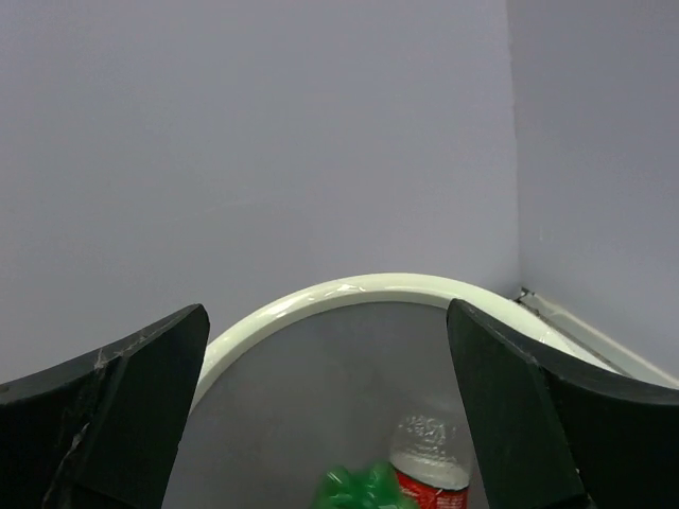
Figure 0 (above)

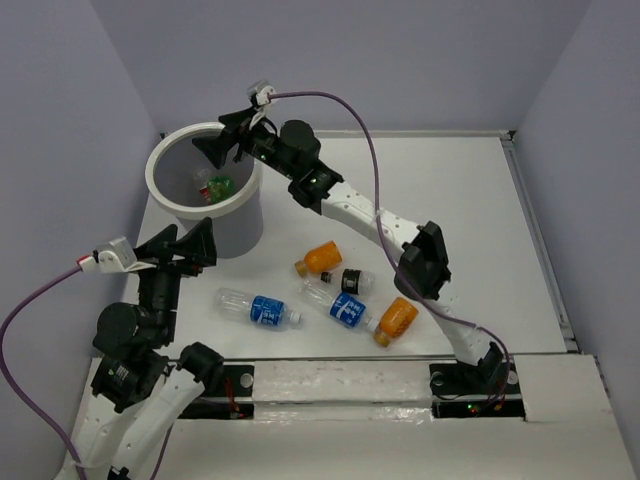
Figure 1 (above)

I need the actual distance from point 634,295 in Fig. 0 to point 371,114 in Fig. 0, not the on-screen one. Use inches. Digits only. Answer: 14.8
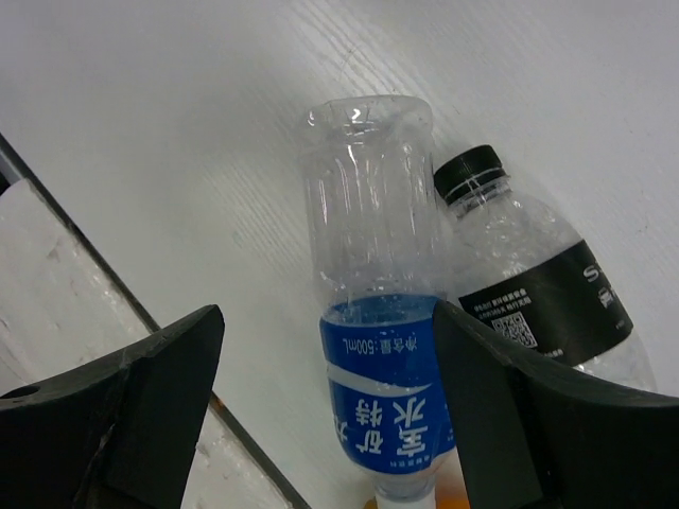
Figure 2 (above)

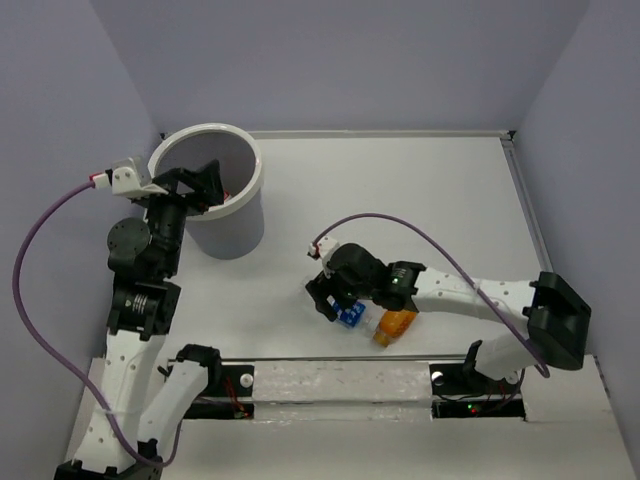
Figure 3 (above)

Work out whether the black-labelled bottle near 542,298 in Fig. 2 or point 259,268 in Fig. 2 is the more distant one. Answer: point 259,268 in Fig. 2
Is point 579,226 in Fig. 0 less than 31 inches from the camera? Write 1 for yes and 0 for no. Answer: 1
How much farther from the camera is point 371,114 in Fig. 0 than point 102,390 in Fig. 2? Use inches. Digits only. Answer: 15.2
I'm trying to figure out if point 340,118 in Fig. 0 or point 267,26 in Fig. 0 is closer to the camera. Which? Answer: point 267,26 in Fig. 0
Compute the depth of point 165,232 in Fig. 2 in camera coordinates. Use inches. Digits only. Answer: 9.6
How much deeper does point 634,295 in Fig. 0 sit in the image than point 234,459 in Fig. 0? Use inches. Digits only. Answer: 7.8
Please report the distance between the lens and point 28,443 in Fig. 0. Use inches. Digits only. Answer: 2.5
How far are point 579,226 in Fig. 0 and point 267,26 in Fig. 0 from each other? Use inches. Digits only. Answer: 17.0
